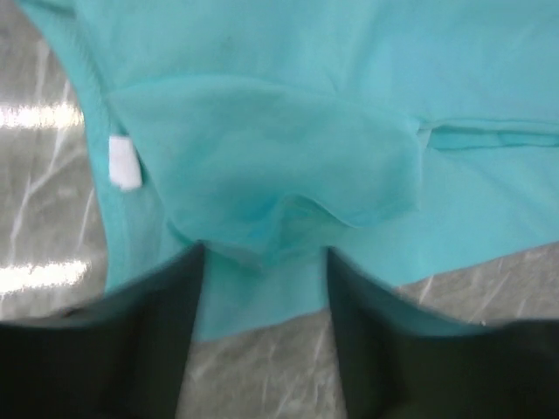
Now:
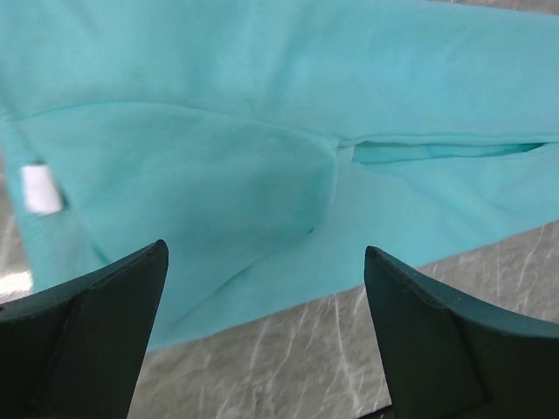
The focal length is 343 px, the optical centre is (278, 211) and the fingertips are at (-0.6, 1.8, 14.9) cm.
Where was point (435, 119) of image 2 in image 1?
[510, 104]
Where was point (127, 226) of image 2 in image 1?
[204, 205]
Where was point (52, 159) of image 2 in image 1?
[135, 133]
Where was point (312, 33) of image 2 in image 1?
[394, 11]
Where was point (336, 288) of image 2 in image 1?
[403, 280]
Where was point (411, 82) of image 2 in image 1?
[489, 65]
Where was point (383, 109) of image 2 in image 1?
[460, 92]
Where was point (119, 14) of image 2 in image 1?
out of view
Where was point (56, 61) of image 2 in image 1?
[146, 31]
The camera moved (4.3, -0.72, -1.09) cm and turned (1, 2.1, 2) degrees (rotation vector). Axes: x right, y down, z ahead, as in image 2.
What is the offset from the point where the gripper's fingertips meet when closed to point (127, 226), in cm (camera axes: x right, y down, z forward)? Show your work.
Match in image 1: (204, 205)
Lens distortion: small
Corrected for the turn = (204, 205) rotated by (-1, -2.1, -2) degrees = (191, 214)
Disparity in x = 191 - 127 = 64 px
Pixels from centre = 191 - 278 = -87 px
Depth = (focal length * move right - pixels from centre * move ahead) / disparity = (343 * 4.3 - (-87) * (-1.09)) / 64 = (1474.9 - 94.83) / 64 = 1380.07 / 64 = 21.6 cm
Right of the camera = (x - centre x) * depth / focal length = (127 - 278) * 21.6 / 343 = -9.5 cm
Down from the camera = (y - centre y) * depth / focal length = (226 - 211) * 21.6 / 343 = 0.9 cm
From the fingertips = (right, down, depth) - fingertips = (-9.5, 0.9, 21.6) - (-0.6, 1.8, 14.9) = (-8.9, -0.9, 6.7) cm
Between the fingers? no
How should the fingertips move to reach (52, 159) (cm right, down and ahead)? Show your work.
Match in image 1: (135, 133)
Lens distortion: small
Corrected for the turn = (135, 133) rotated by (-1, -2.1, -2) degrees = (118, 143)
Disparity in x = 118 - 52 = 66 px
Pixels from centre = 118 - 278 = -160 px
Depth = (focal length * move right - pixels from centre * move ahead) / disparity = (343 * 4.3 - (-160) * (-1.09)) / 66 = (1474.9 - 174.4) / 66 = 1300.5 / 66 = 19.7 cm
Right of the camera ≈ -13.1 cm
Down from the camera ≈ -3.1 cm
From the fingertips = (right, down, depth) - fingertips = (-13.1, -3.1, 19.7) - (-0.6, 1.8, 14.9) = (-12.5, -4.9, 4.8) cm
Between the fingers? no
